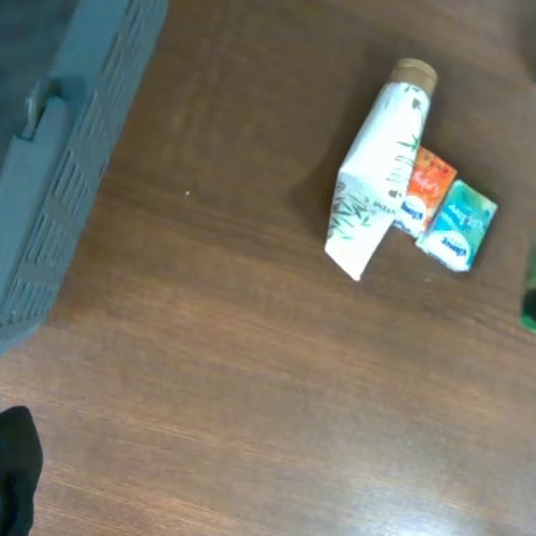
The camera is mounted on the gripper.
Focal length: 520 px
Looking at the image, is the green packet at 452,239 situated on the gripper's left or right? Right.
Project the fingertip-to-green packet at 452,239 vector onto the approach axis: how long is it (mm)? 373 millimeters.
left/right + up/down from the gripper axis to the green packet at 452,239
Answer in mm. Right 146 millimeters; down 133 millimeters.
